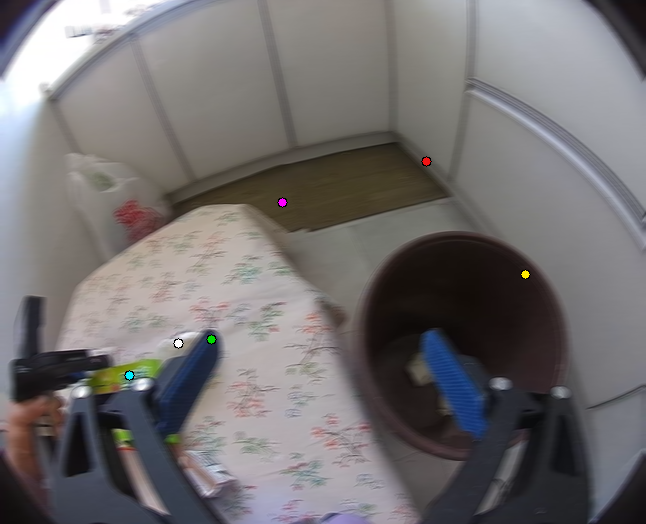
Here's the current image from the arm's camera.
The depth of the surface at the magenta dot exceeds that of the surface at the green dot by 695 mm.
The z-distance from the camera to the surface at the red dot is 787 mm.
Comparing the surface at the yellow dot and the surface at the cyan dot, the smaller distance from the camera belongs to the surface at the cyan dot.
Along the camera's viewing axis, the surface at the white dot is 217 mm out.
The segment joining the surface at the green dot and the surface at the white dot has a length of 167 mm.
